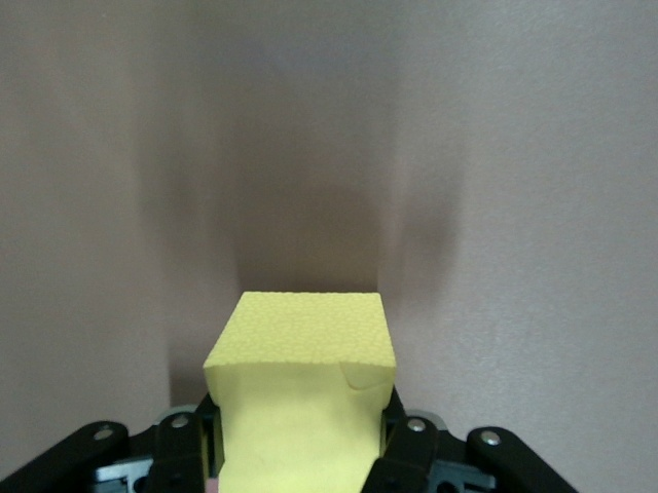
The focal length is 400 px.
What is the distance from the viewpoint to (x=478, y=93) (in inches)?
6.12

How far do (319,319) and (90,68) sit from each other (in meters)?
0.16

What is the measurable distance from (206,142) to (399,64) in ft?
0.30

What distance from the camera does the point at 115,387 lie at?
22.1 cm

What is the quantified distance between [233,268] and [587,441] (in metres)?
0.18

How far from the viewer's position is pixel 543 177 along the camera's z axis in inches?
6.19

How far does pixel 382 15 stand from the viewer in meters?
0.16

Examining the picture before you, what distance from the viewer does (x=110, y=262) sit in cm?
20.5

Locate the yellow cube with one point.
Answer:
(303,390)

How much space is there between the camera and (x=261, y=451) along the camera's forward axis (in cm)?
12.8

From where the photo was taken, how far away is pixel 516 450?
0.10 meters

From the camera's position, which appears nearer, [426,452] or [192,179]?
[426,452]

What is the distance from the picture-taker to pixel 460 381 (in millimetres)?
181

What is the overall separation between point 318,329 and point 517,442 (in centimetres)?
6.8

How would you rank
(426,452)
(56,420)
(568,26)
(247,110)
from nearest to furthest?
1. (426,452)
2. (568,26)
3. (247,110)
4. (56,420)

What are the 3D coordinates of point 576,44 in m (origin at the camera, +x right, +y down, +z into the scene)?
(0.090, -0.076, 0.146)

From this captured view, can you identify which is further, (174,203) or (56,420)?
(56,420)

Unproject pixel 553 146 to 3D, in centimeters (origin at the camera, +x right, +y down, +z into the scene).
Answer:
(8.6, -4.1, 15.4)
